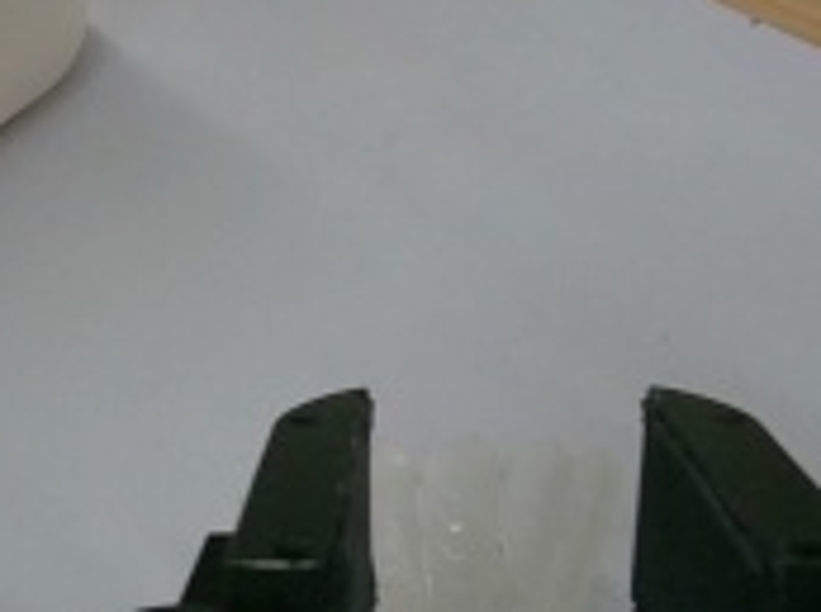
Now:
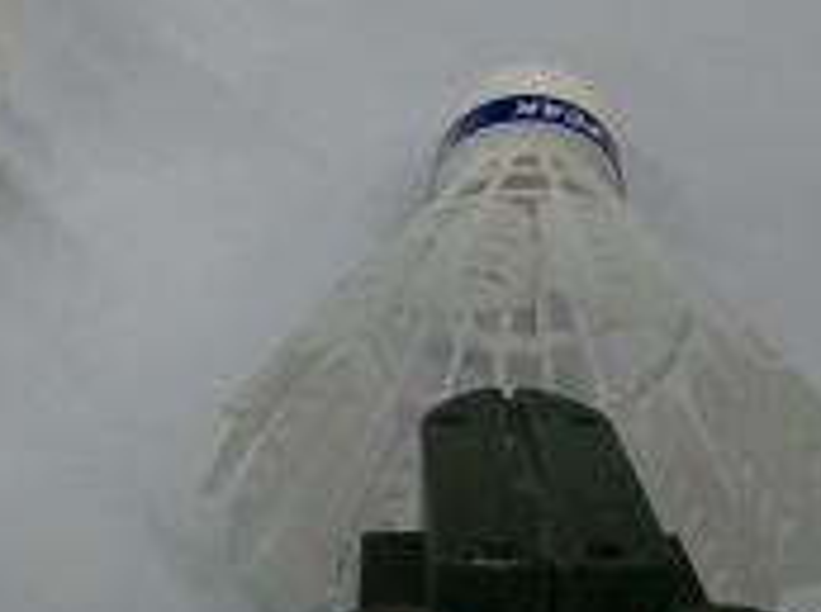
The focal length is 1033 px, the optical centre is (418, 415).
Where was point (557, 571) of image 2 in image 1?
on the gripper
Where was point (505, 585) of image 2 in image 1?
on the gripper
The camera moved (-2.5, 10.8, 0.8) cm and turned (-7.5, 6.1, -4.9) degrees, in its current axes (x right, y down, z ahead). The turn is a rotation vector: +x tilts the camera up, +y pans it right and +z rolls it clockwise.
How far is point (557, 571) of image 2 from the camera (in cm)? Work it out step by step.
Match in image 1: it moves with the camera, so can't triangulate
Depth by eye ≈ 7.7 cm
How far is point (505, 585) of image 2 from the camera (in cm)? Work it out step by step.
Match in image 1: it moves with the camera, so can't triangulate
Depth by eye ≈ 7.7 cm
